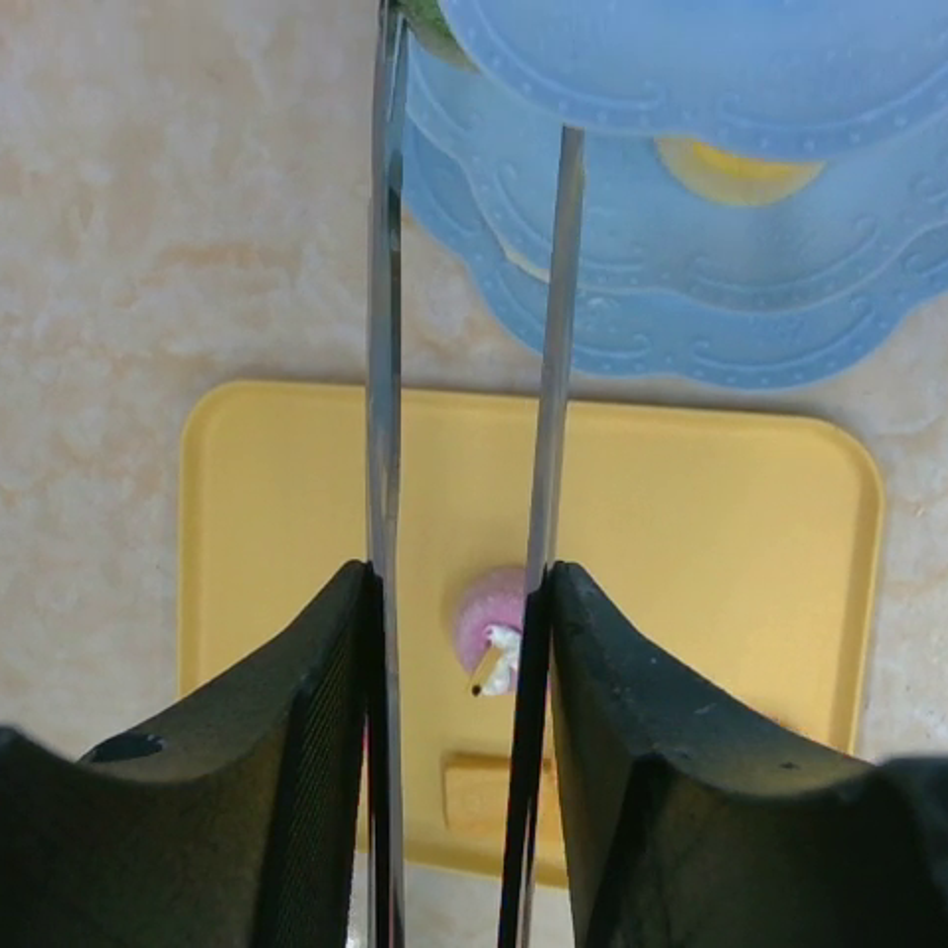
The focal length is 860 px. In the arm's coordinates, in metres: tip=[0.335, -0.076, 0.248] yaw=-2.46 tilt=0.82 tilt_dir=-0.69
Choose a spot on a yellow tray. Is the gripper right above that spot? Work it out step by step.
Yellow tray: pixel (723, 504)
Going straight down, the gripper lands at: (569, 484)
Offset right in the picture ≈ 0.065 m
Offset up in the picture ≈ -0.006 m
Picture right, in the arm's axes = (cos(yaw), sin(yaw)) = (cos(-2.46), sin(-2.46)) = (-0.777, -0.630)
Picture up, in the arm's axes = (-sin(yaw), cos(yaw)) = (0.630, -0.777)
Move = offset right × picture right + offset up × picture up = 0.065 × (-0.777, -0.630) + (-0.006) × (0.630, -0.777) = (-0.054, -0.036) m
Target = tip + move = (0.335, -0.076) + (-0.054, -0.036) = (0.281, -0.112) m
Length of the move = √((-0.054)² + (-0.036)²) = 0.065 m
Lined up (within 0.02 m)? 0.065 ≥ 0.02, so no
